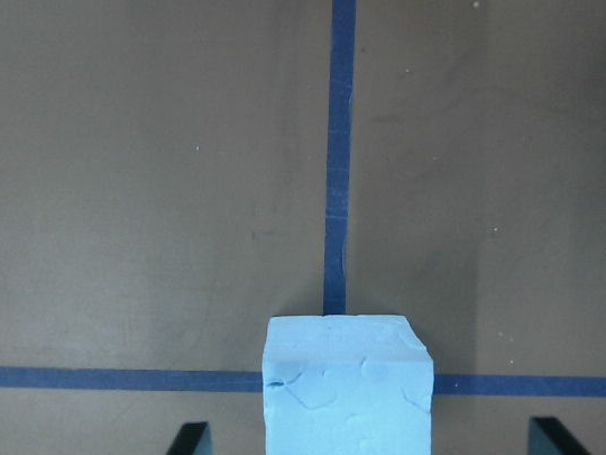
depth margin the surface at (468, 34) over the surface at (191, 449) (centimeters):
9.1
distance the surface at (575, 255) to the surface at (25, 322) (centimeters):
24.8
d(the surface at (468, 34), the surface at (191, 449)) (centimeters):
19.0
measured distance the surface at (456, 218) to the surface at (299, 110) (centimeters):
8.3
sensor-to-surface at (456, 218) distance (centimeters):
22.8
